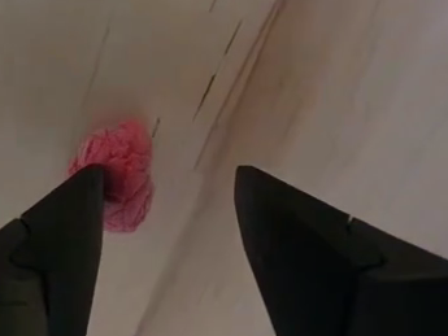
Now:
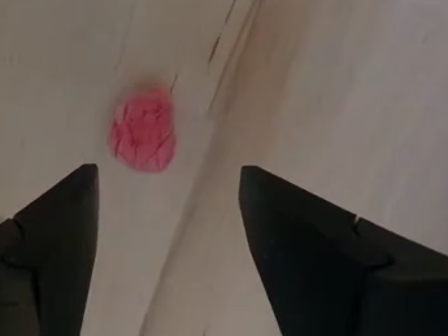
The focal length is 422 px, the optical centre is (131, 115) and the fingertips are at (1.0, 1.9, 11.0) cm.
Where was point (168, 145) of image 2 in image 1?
[141, 198]
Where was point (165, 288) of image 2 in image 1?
out of view
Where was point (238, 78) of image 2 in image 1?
[235, 122]
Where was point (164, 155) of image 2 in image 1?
[136, 209]
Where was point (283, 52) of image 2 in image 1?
[293, 92]
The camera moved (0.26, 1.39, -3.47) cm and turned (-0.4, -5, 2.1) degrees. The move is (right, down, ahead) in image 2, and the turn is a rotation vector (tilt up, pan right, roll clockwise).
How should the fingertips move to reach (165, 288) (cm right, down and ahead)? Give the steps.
Same point in image 1: out of view, so can't triangulate
Estimated depth ≈ 19.7 cm
Right of the camera = (x − centre x) × depth ÷ focal length = (165 − 131) × 19.7 ÷ 422 = 1.6 cm
Down from the camera = (y − centre y) × depth ÷ focal length = (288 − 115) × 19.7 ÷ 422 = 8.1 cm
From the fingertips = (right, down, depth) − fingertips = (1.6, 8.1, 19.7) − (1.0, 1.9, 11.0) = (0.6, 6.2, 8.7) cm
If I closed now, would that point be between the fingertips? no
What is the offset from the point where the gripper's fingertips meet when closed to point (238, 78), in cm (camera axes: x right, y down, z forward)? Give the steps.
Same point in image 1: (235, 122)
Lens distortion: small
With the camera's turn undone = (235, 122) rotated by (0.4, 5, -2.1) degrees = (275, 115)
Parallax in x = 275 − 238 = 37 px
Pixels from centre = 275 − 131 = 144 px
Depth = (focal length × move right − pixels from centre × move ahead) ÷ parallax = (422 × 0.26 − 144 × (-3.47)) ÷ 37 = (109.72 − (-499.68)) ÷ 37 = 609.4 ÷ 37 = 16.5 cm
Right of the camera = (x − centre x) × depth ÷ focal length = (238 − 131) × 16.5 ÷ 422 = 4.2 cm
Down from the camera = (y − centre y) × depth ÷ focal length = (78 − 115) × 16.5 ÷ 422 = -1.4 cm
From the fingertips = (right, down, depth) − fingertips = (4.2, -1.4, 16.5) − (1.0, 1.9, 11.0) = (3.2, -3.3, 5.5) cm
If I closed now, would that point be between the fingertips? no
